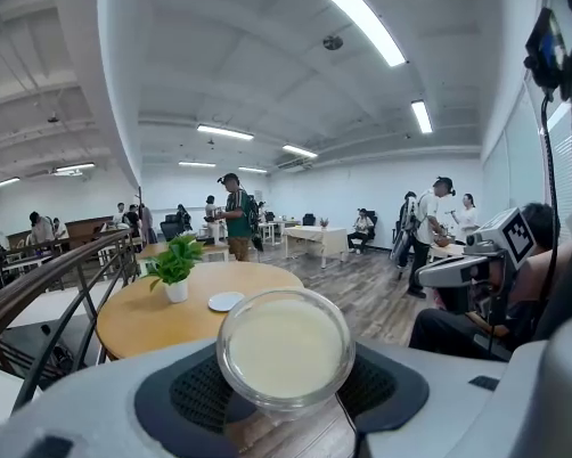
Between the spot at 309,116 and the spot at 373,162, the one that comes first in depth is the spot at 309,116.
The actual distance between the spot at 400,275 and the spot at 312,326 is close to 345 cm.
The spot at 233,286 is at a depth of 80 cm.
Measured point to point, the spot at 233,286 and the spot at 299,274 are 246 cm apart.
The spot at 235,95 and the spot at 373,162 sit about 418 cm from each other.
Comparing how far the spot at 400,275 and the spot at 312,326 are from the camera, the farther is the spot at 400,275.
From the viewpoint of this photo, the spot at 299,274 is 314 cm away.
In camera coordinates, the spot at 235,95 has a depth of 317 cm.
